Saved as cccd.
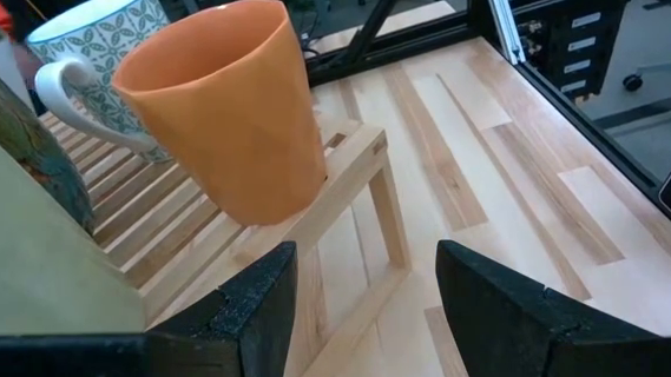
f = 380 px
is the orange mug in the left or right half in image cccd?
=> Left.
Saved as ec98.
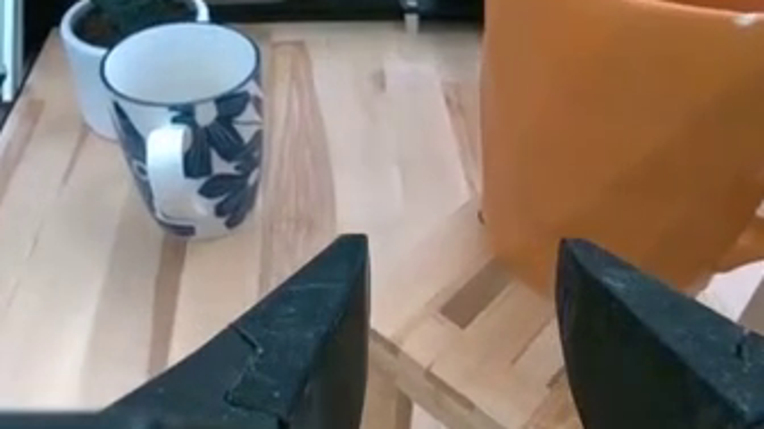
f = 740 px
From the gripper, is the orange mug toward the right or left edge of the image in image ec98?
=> Right.
